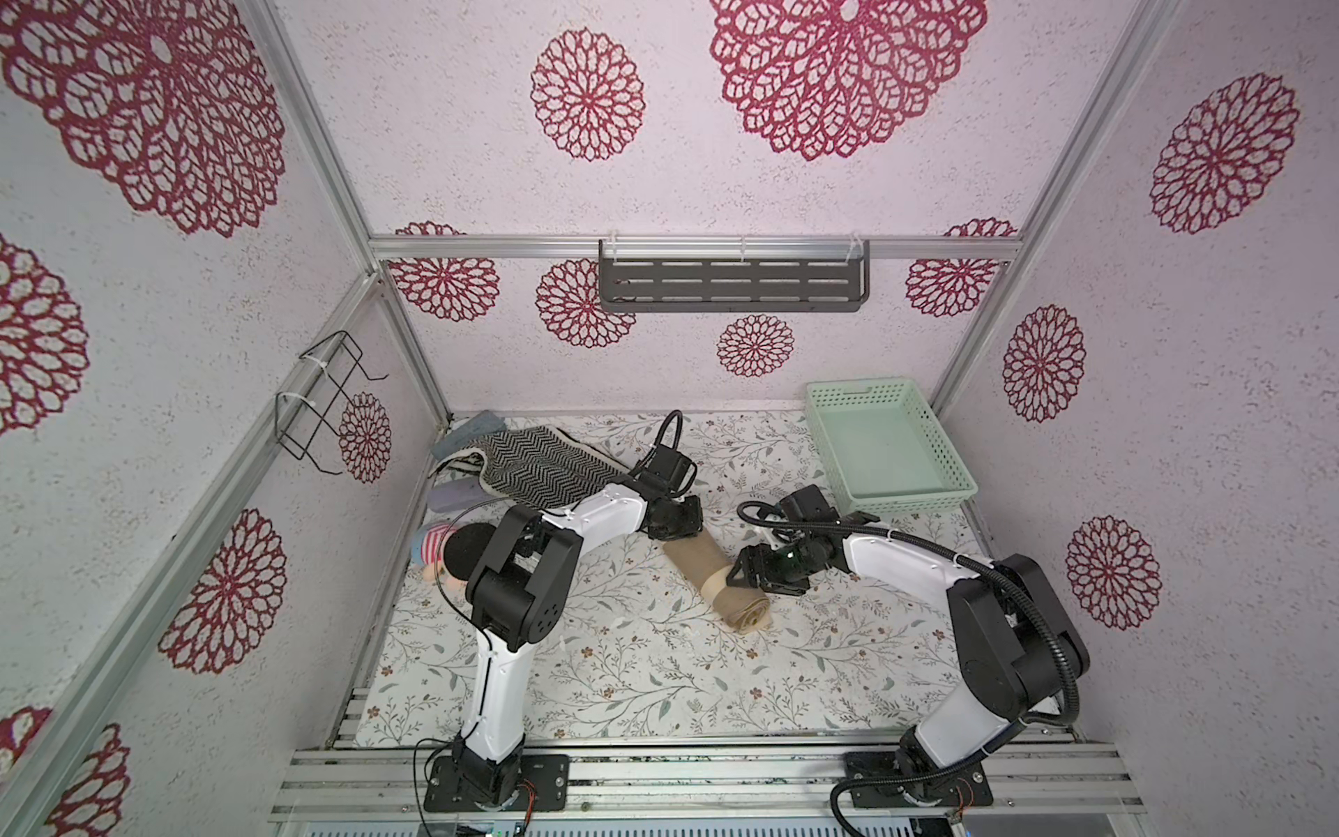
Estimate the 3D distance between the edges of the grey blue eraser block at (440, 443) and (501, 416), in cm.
14.6
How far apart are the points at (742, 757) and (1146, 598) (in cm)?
62.5
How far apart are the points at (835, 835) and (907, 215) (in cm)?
99.4
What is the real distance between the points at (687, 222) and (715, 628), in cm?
72.1
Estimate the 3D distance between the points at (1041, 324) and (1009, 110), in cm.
35.6
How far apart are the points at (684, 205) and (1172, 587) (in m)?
0.922
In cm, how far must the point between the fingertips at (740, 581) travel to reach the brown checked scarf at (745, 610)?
6.9
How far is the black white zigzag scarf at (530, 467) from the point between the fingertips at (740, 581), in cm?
48.0
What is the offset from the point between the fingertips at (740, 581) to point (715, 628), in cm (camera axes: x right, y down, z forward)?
-4.5, 8.1, -0.2
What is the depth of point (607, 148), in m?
0.834
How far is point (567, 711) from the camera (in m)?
0.822
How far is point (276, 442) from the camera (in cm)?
69.8
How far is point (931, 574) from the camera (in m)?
0.542
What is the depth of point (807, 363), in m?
1.184
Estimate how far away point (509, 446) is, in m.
1.129
